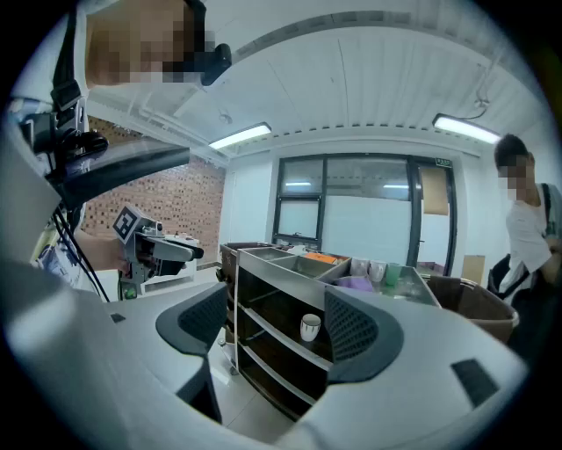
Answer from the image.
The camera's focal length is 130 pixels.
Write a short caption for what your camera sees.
A gripper's view of a loaded utility cart in a room with two people.
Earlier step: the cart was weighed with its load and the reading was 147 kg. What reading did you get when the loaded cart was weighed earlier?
The loaded cart's reading was 147 kg.
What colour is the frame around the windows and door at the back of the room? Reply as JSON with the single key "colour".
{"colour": "black"}
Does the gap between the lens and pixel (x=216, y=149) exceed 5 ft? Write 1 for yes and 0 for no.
1
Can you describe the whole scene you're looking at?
I see a fisheye view of a bright indoor room with ceiling lights, a brick-patterned wall on the left and framed glass panels at the back. A cart with shelves and items on top stands in front of me, with a bin at each side. One person is close to the camera at the upper left and another stands at the right.
